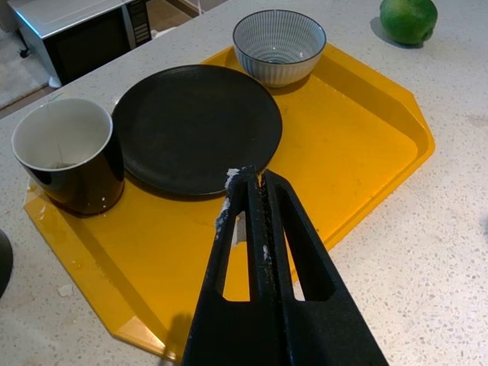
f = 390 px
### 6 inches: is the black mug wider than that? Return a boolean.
False

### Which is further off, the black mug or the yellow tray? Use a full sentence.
Between the black mug and the yellow tray, the more distant from the lens is the yellow tray.

